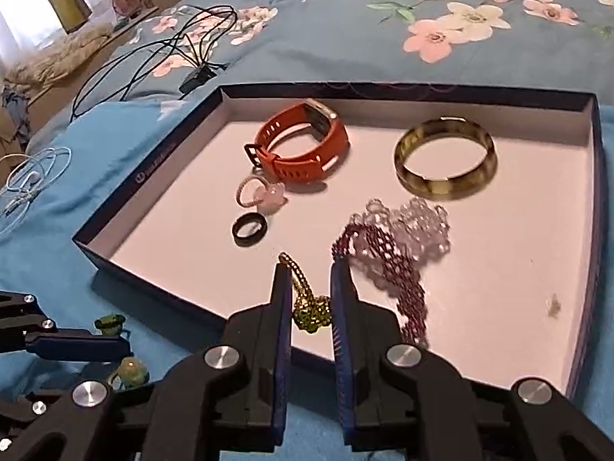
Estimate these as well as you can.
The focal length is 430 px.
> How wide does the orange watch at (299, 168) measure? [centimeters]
6.0
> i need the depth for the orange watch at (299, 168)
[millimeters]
270
